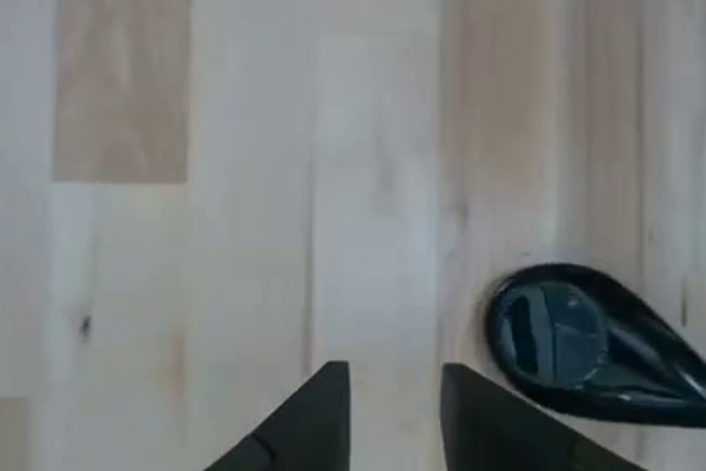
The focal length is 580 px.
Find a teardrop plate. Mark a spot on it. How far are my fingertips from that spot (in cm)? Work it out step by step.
Where the fingertips would meet: at (397, 386), depth: about 10.9 cm
Teardrop plate: at (608, 350), depth: about 19.5 cm
Ahead = object depth - fingertip depth = 19.5 - 10.9 = 8.6 cm
Right of the fingertips: about 8.0 cm
Down from the fingertips: about 0.3 cm
Total distance = sqrt(ahead^2 + right^2 + down^2) = sqrt(8.6^2 + 8.0^2 + 0.3^2) = 11.7 cm
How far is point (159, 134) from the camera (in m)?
0.199
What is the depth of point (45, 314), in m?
0.195
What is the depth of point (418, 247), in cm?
20.4
